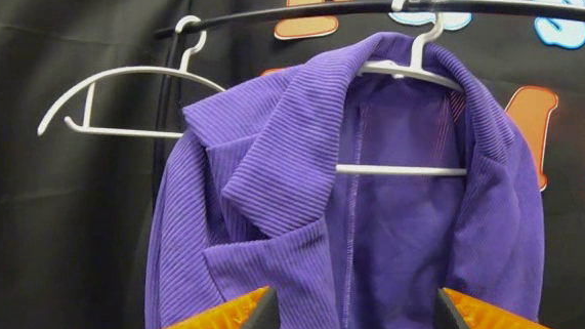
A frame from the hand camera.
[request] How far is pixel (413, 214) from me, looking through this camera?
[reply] Around 301 millimeters.
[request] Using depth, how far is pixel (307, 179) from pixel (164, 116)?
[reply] ~309 millimeters
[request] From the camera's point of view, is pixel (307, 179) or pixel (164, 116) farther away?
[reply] pixel (164, 116)
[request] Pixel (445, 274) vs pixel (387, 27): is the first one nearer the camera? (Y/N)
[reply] Y
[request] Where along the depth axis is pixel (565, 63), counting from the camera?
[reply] Estimated at 563 millimeters.
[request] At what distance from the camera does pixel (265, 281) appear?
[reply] Roughly 222 millimeters from the viewpoint.
